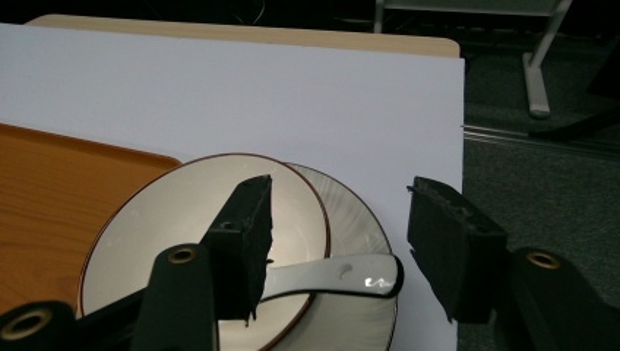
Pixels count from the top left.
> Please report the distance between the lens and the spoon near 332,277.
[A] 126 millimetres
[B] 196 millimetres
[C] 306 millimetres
[A] 126 millimetres
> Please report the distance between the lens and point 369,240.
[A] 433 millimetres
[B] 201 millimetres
[B] 201 millimetres
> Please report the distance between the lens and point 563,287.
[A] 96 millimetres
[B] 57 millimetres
[B] 57 millimetres
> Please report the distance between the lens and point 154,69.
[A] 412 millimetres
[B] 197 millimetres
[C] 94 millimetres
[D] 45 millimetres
[A] 412 millimetres
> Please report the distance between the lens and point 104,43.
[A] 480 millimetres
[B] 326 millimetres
[A] 480 millimetres
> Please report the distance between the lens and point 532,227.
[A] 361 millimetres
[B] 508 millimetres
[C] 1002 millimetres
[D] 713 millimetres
[C] 1002 millimetres
